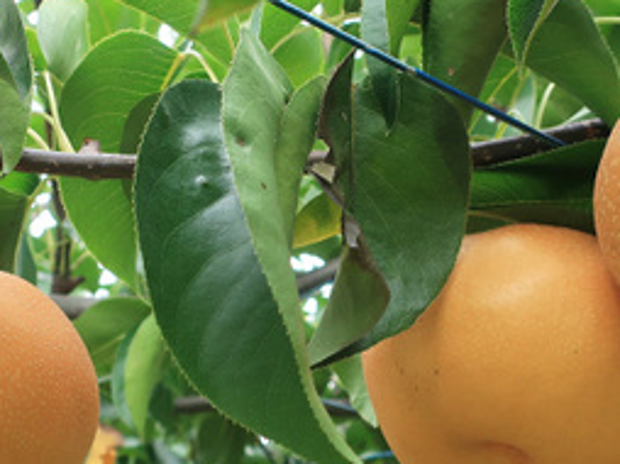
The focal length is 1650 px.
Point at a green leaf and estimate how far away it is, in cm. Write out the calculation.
Pixel: (223, 282)
Opposite edges: (159, 101), (306, 457)
Size in pixels = √((306 - 159)² + (457 - 101)²) = 385 px
Real size ≈ 11.0 cm
Distance = focal length · real size / size in pixels = 1650 · 11.0 / 385 = 47.1 cm
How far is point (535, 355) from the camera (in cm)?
49.1
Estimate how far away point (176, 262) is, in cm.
47.4
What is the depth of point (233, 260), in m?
0.475
